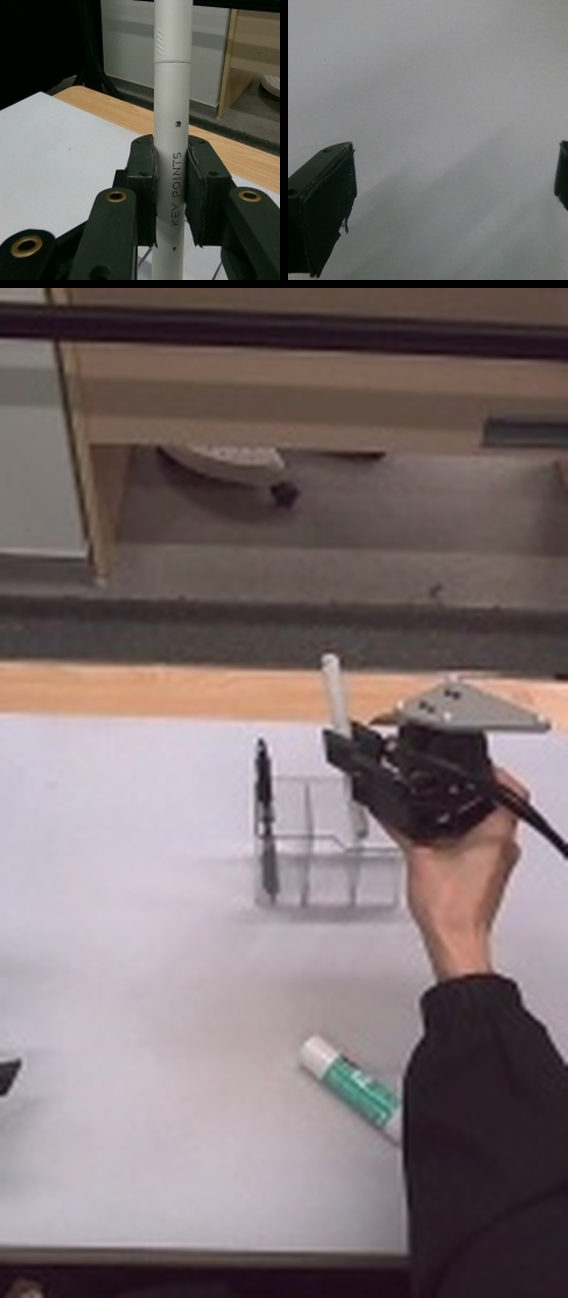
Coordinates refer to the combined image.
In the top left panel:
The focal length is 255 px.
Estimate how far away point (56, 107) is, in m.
0.509
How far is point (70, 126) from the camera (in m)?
0.456
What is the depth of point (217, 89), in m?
1.466
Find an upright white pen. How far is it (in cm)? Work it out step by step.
Pixel: (172, 117)
Edge pixels: (154, 139), (187, 140)
Size in the image = √((187 − 154)² + (140 − 139)²) = 33 px
Physical size ≈ 1.2 cm
Depth = focal length × physical size / size in the image = 255 × 1.2 / 33 = 9.3 cm
